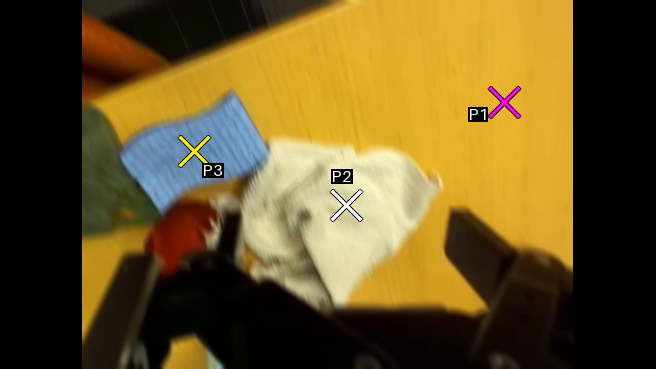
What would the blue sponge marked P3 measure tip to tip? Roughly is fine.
0.11 metres.
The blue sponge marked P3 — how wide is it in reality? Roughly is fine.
0.06 metres.
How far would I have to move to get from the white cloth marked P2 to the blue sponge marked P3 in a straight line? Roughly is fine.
0.15 metres.
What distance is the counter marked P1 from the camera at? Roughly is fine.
0.37 metres.
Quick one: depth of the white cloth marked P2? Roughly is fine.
0.35 metres.
